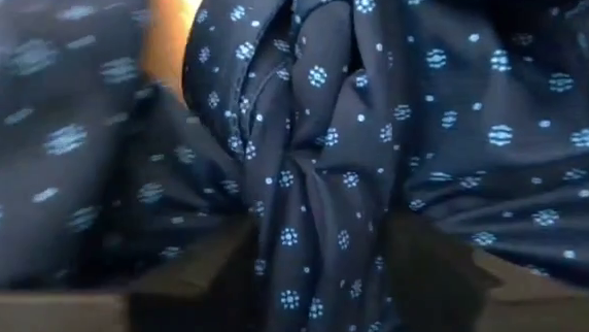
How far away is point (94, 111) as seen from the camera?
8.4cm

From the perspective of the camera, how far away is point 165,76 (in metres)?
0.106

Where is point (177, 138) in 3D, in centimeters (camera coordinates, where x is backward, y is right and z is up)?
(-9.8, -3.5, 0.8)

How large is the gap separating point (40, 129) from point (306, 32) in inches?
2.87

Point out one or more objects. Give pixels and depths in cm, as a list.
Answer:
- navy white-dotted cloth (377,133): 9.2 cm

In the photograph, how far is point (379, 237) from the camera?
9.5 centimetres

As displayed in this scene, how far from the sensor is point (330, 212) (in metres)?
0.088

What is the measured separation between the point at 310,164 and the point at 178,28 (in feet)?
0.203

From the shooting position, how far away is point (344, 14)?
0.309 ft

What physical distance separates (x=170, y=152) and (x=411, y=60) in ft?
0.249

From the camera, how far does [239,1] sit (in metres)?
0.099

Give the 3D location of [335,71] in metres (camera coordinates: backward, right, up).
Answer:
(-0.094, 0.012, 0.027)

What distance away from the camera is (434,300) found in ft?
0.251

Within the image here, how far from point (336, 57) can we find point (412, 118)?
0.093 feet

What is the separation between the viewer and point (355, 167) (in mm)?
93
